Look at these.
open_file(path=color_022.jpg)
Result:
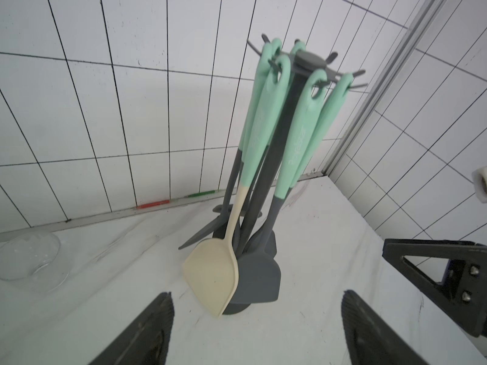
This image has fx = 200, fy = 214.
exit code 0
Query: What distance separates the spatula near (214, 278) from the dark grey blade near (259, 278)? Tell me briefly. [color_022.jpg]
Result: About 2.6 inches apart.
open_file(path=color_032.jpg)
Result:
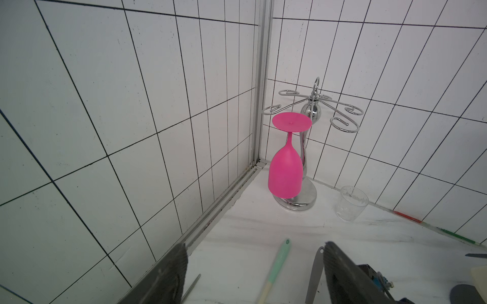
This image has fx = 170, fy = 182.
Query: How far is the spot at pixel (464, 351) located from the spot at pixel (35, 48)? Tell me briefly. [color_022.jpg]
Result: 37.3 inches or so.
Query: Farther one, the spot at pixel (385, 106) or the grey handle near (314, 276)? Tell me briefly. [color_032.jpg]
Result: Probably the spot at pixel (385, 106).
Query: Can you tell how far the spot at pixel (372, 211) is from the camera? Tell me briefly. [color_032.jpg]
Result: The spot at pixel (372, 211) sits about 20.4 inches away.
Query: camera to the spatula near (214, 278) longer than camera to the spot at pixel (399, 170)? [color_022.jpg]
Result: No
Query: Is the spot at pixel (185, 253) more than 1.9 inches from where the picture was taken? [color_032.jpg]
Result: Yes
